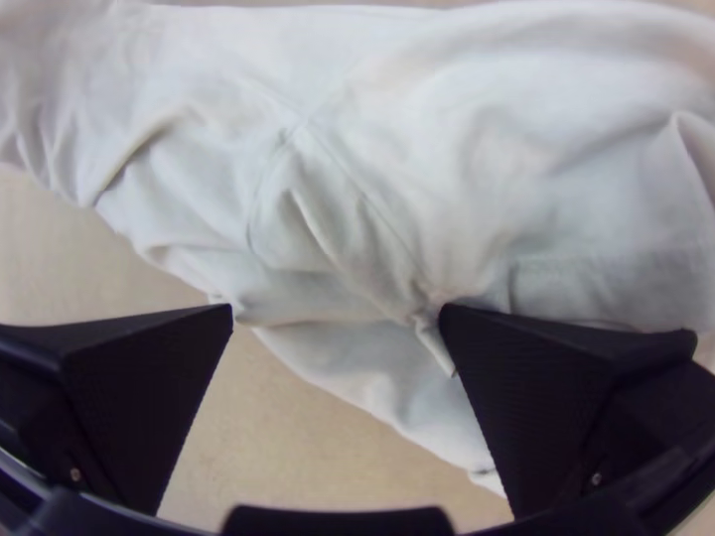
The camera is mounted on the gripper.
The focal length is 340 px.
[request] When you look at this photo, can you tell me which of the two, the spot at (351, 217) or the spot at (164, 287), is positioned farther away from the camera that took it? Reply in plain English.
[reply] It's the spot at (164, 287).
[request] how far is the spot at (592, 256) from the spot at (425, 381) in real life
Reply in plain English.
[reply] Just about 0.063 metres.
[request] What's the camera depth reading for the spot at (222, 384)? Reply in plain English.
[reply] 0.148 metres from the camera.
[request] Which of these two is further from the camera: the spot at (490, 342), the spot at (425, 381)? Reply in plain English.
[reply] The more distant is the spot at (425, 381).
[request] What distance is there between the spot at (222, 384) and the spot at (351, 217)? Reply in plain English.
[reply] It comes to 0.107 metres.
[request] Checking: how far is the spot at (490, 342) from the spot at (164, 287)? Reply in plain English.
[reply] That's roughly 0.139 metres.
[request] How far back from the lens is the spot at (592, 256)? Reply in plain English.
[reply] 0.077 metres.
